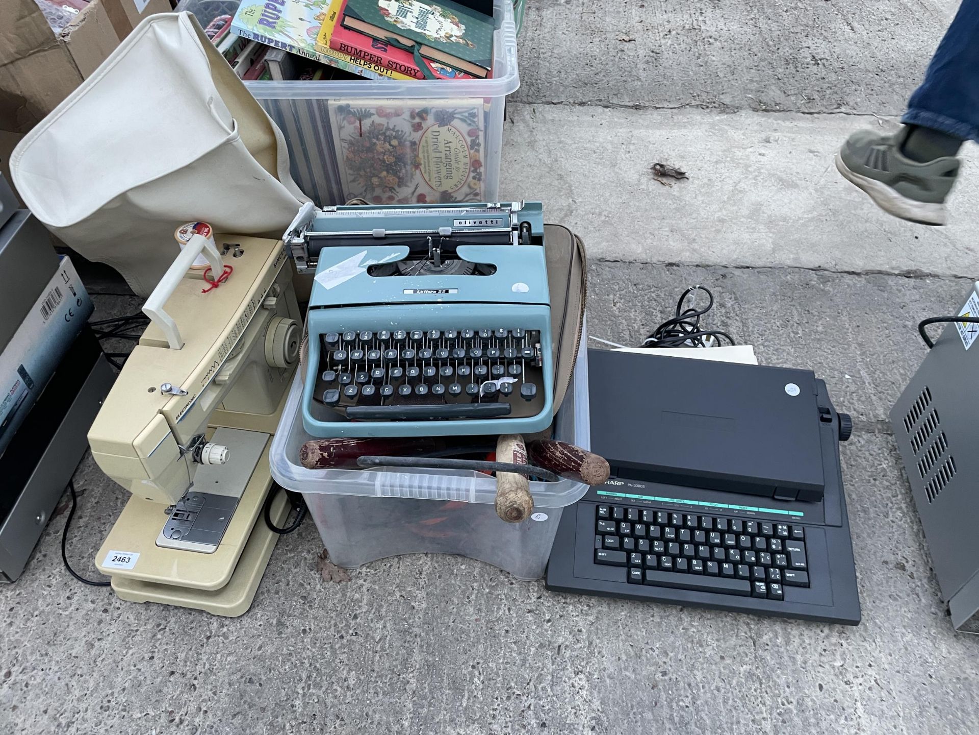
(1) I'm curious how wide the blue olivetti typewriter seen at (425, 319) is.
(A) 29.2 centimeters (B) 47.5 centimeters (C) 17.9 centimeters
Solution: (A) 29.2 centimeters
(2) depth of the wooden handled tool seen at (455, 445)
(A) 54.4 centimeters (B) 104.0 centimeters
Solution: (B) 104.0 centimeters
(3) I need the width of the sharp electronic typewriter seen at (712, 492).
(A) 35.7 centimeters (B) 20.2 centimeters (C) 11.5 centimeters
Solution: (A) 35.7 centimeters
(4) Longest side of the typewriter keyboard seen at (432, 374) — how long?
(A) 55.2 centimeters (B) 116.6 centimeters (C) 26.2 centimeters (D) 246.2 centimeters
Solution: (C) 26.2 centimeters
